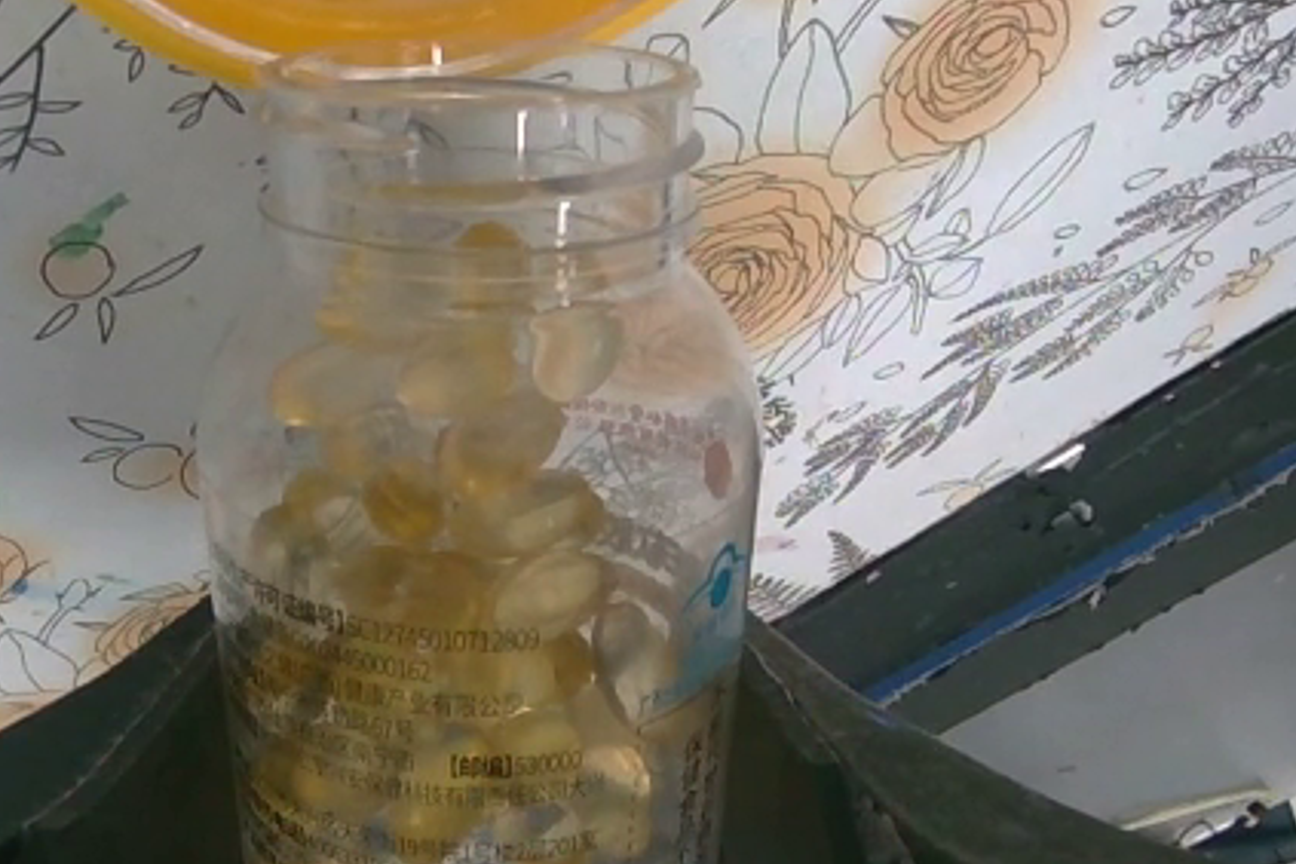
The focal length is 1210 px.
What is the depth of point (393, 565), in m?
0.096
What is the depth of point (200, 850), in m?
0.113
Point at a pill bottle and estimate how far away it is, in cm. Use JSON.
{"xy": [479, 448], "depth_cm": 9.3}
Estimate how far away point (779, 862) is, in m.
0.100
